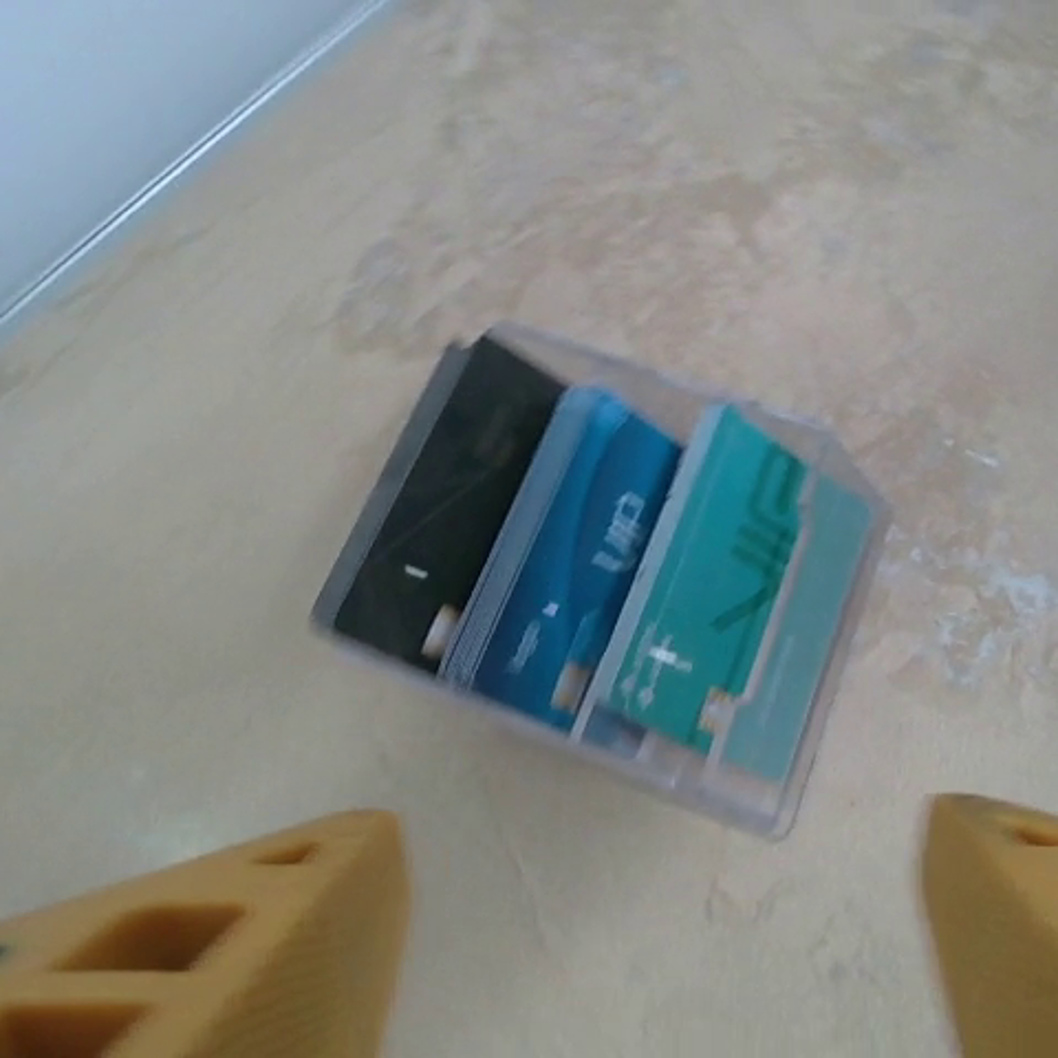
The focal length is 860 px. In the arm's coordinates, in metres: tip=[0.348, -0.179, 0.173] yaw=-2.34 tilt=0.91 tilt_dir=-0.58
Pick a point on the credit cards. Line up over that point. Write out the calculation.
Credit cards: pixel (602, 574)
Spot straight below the gripper: (786, 884)
Gap right in the picture ≈ -0.039 m
Gap up in the picture ≈ 0.075 m
Picture right, in the arm's axes = (cos(yaw), sin(yaw)) = (cos(-2.34), sin(-2.34)) = (-0.696, -0.718)
Picture up, in the arm's axes = (-sin(yaw), cos(yaw)) = (0.718, -0.696)
Move = gap right · picture right + gap up · picture up = -0.039 · (-0.696, -0.718) + 0.075 · (0.718, -0.696) = (0.081, -0.024) m
Target = tip + move = (0.348, -0.179) + (0.081, -0.024) = (0.429, -0.203) m
Distance to move = √(0.081² + (-0.024)²) = 0.084 m
Lined up before moving (within 0.02 m)? 0.084 ≥ 0.02, so no
